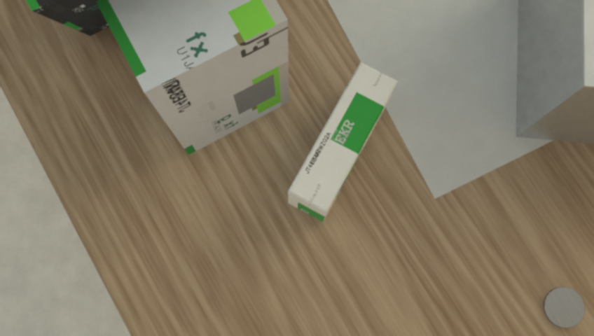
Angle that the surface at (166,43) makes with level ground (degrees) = 0
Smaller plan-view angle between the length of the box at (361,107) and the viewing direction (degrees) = 27
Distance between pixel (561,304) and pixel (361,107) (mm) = 141
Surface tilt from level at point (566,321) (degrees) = 0
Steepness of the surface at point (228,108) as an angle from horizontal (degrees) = 90
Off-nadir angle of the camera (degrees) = 12
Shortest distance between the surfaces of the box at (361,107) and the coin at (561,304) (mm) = 116
